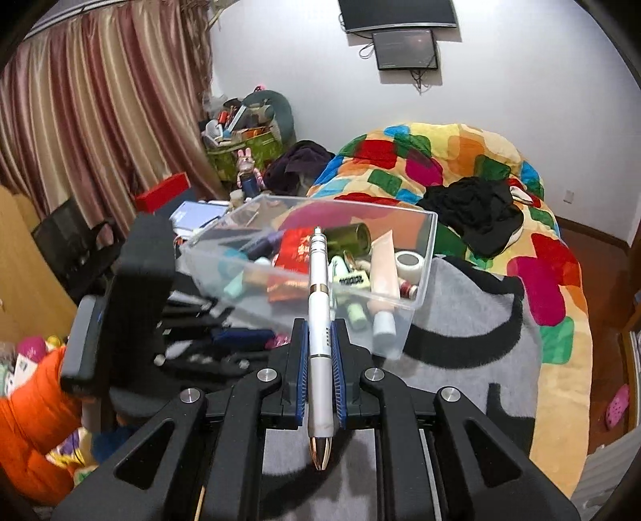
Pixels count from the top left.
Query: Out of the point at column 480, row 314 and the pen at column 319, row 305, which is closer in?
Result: the pen at column 319, row 305
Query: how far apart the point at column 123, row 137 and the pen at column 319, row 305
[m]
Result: approx. 1.955 m
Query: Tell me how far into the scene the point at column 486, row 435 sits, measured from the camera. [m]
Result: approx. 0.044 m
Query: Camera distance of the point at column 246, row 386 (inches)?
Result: approx. 2.8 in
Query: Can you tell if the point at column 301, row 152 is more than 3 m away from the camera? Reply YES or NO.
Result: NO
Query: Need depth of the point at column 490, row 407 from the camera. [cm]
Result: approx. 13.9 cm
